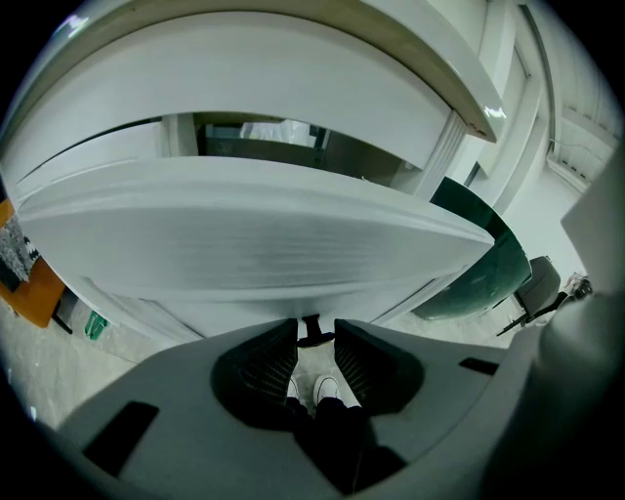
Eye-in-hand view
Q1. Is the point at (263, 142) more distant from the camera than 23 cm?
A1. Yes

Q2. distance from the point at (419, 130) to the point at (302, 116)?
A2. Estimated: 13.2 cm.

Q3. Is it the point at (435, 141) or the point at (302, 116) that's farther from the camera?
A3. That would be the point at (435, 141).

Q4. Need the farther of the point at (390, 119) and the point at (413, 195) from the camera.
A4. The point at (413, 195) is the more distant one.

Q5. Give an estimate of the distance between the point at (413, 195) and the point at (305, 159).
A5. That's roughly 43.1 cm.

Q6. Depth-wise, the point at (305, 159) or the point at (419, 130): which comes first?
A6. The point at (419, 130).

